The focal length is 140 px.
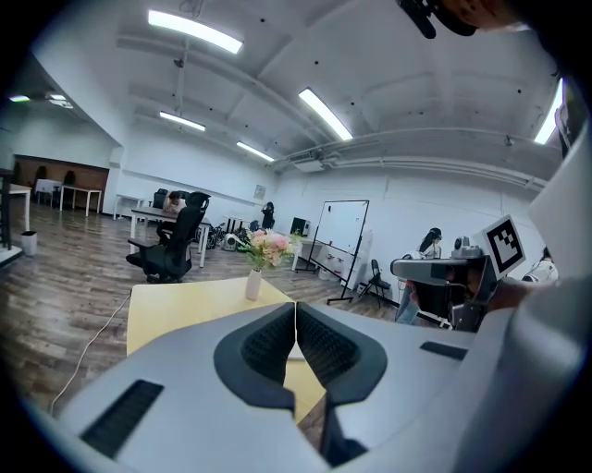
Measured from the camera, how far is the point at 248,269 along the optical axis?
274.2cm

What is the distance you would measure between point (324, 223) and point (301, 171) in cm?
321.5

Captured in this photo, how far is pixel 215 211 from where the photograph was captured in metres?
4.618

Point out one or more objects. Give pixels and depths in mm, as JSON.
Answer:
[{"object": "table", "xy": [176, 309], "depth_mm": 352}]

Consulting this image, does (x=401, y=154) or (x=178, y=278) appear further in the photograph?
(x=401, y=154)

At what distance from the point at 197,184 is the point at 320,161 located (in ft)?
13.341

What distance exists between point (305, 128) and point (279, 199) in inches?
125.10

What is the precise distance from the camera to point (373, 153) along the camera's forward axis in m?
3.096

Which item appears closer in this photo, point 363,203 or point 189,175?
point 363,203

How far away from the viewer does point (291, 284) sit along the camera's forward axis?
8.642ft

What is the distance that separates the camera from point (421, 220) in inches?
98.45

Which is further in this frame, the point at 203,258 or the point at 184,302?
the point at 203,258

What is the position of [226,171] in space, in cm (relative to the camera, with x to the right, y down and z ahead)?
(-258.3, -231.2, 461.2)

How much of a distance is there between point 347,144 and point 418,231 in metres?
2.795

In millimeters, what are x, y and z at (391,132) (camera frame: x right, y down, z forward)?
(1800, -1930, 2021)

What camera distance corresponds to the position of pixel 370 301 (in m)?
2.643

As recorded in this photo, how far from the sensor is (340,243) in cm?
260.3

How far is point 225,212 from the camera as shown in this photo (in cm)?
490.9
